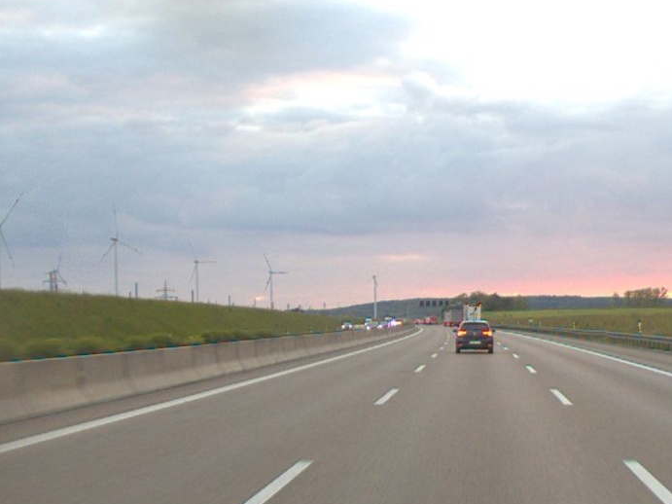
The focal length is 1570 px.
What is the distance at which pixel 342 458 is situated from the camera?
16.9m

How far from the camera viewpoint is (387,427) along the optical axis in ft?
70.1

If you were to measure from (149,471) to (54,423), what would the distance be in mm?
6944

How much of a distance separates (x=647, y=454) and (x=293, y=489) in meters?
4.97

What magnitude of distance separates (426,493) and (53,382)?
43.1 ft

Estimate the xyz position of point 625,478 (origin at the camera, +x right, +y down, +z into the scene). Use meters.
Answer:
(2.72, 2.03, 14.57)

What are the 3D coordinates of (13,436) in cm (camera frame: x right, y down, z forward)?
(-401, 220, 2021)

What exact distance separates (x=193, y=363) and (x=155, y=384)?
5.18 meters

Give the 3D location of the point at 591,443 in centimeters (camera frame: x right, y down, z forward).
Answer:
(302, 216, 1834)

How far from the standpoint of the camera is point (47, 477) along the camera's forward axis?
15.2 meters

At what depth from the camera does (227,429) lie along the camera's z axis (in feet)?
70.7

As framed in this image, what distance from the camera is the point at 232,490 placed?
13772 mm

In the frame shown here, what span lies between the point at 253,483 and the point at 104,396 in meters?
14.1

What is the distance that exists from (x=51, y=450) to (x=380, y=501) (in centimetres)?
618

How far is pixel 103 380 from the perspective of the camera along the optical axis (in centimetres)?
2863

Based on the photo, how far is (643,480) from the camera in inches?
560

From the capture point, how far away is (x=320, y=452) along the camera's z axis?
58.1 feet

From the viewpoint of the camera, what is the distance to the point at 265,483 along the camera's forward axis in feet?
47.4
